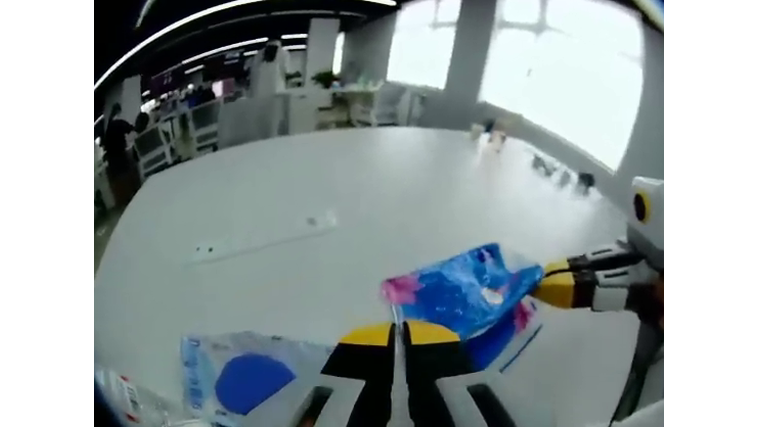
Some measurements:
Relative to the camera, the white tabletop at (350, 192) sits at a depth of 463 mm.
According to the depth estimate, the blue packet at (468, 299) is 138 mm from the camera.
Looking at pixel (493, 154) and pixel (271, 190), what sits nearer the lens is pixel (271, 190).
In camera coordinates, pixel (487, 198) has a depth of 507 mm.
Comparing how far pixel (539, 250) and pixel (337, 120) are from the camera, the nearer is pixel (539, 250).
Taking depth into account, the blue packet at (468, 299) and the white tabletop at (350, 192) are 365 mm apart.
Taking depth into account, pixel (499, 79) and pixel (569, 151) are 1105 mm apart.
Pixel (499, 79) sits 1801 mm from the camera.
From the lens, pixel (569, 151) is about 1347 mm away.
